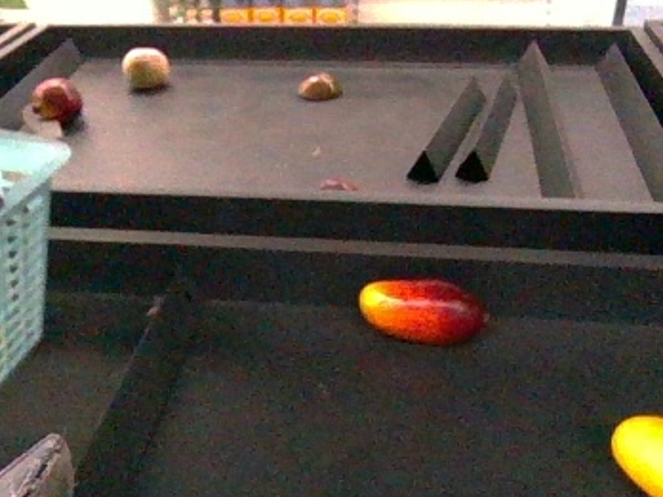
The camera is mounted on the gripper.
Query: distance camera the point at (181, 271)
Result: 83.4 centimeters.
Query: I'm checking: the point at (349, 99) further than 93 centimeters from the camera? Write 1 for yes and 0 for no.
Result: 1
Query: Which sits closer to the camera, the point at (159, 414) or the point at (126, 84), in this frame?
Result: The point at (159, 414).
